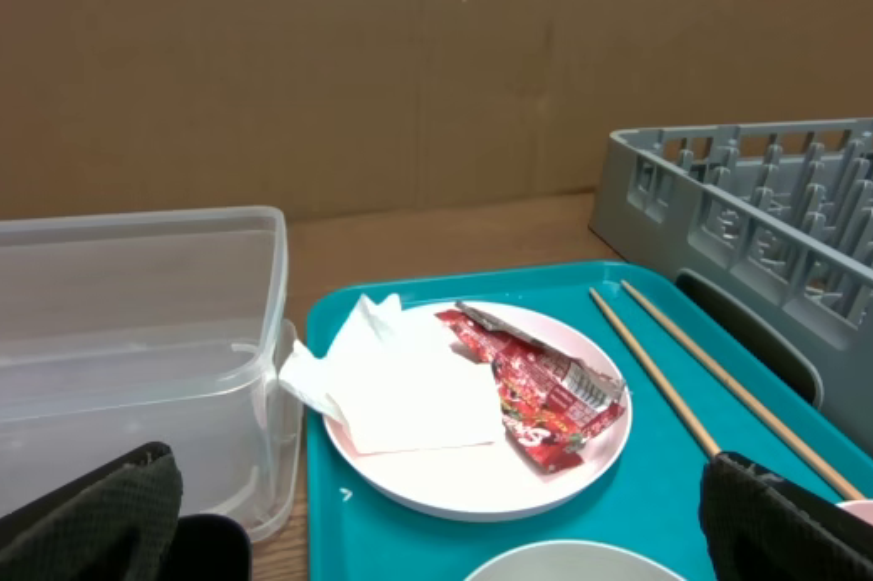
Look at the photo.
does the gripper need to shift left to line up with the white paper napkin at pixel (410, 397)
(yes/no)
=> Yes.
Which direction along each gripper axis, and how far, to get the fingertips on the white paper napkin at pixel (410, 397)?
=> Left: 0.8in, down: 5.2in, forward: 7.5in.
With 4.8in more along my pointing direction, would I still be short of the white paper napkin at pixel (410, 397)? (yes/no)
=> Yes.
